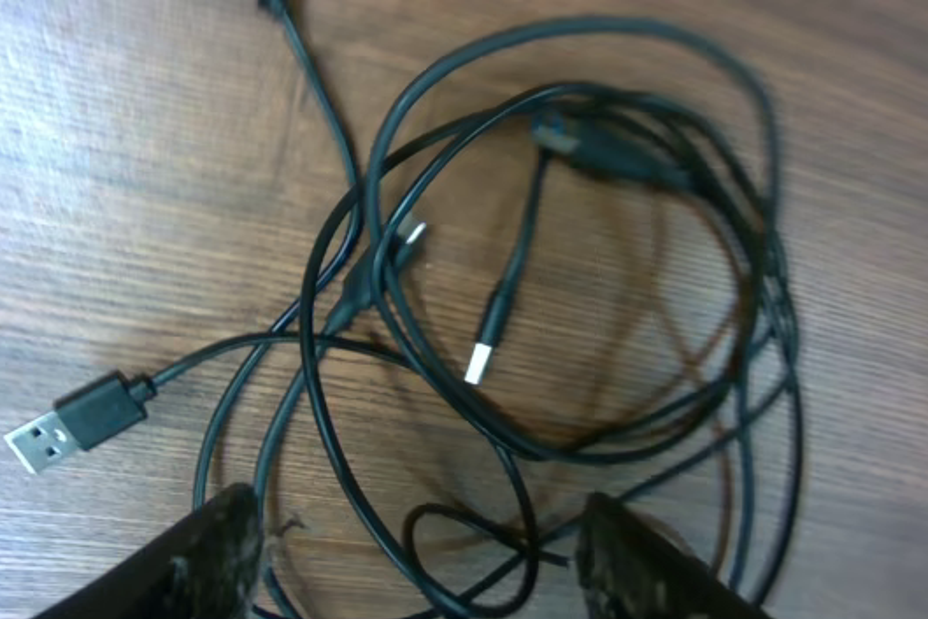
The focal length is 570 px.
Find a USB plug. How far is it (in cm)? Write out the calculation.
Location: (100, 409)
Opposite edges: (18, 455), (150, 382)
Apparent span = √((150 − 18)² + (455 − 382)²) = 151 px
Actual span ≈ 4.4 cm
Depth = focal length × actual span / apparent span = 570 × 4.4 / 151 = 16.6 cm
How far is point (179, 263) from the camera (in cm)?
16.2
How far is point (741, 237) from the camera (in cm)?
19.2
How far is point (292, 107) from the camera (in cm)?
16.0
